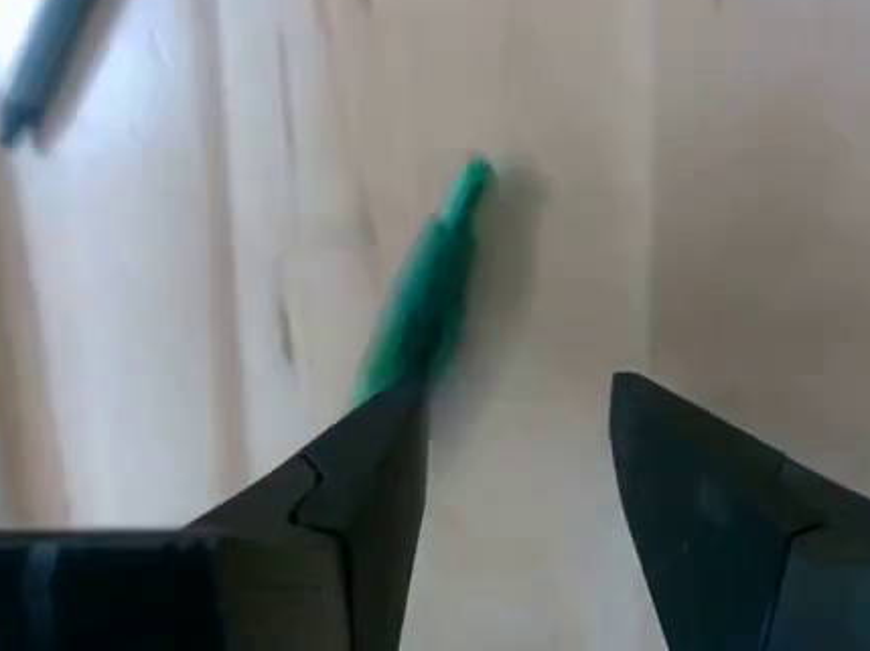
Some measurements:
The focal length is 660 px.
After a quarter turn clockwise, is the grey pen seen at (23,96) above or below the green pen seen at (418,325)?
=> above
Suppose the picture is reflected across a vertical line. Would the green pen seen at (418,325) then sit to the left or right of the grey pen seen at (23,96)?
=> left
